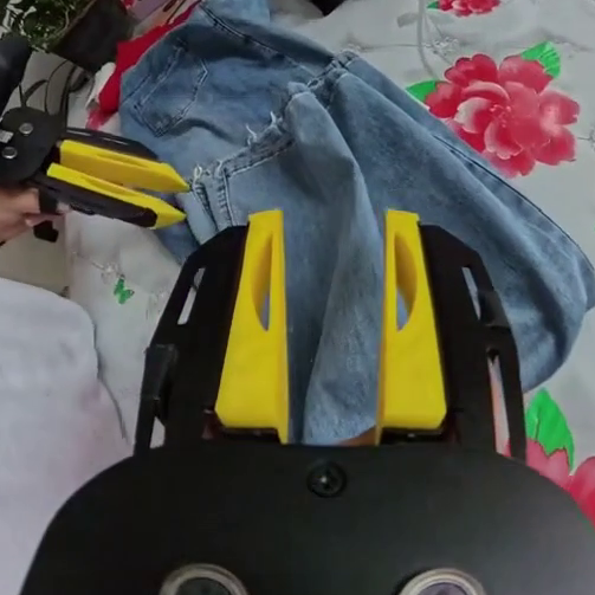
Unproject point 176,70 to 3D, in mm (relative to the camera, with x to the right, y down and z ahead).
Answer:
(-183, -320, 391)

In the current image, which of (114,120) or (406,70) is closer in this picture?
(406,70)

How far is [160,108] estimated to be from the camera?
0.401 m

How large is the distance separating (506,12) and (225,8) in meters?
0.349

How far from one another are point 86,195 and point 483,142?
316mm

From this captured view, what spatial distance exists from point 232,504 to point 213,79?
44.2cm

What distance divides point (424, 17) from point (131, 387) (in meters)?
0.554

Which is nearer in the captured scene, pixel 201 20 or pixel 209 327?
pixel 209 327

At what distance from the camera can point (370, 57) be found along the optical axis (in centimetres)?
30.2

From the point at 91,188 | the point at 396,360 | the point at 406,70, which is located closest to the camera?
the point at 396,360

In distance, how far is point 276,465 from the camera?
5.4 centimetres

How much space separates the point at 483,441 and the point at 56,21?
3.242 ft

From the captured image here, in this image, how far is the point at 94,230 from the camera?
1.510ft

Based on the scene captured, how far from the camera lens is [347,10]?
334 mm

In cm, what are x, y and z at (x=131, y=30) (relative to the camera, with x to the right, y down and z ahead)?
(-44.9, -66.3, 61.5)

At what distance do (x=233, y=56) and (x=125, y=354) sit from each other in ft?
1.281

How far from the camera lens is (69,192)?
0.642 feet

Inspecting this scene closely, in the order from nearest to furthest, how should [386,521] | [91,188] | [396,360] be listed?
[386,521]
[396,360]
[91,188]

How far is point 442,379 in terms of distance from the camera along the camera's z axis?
0.068 m

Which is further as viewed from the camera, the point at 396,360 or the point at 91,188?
the point at 91,188

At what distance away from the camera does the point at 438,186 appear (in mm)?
207

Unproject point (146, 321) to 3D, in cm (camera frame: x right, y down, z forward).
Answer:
(-17.3, 3.2, 36.5)

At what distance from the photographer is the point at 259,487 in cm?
5.1
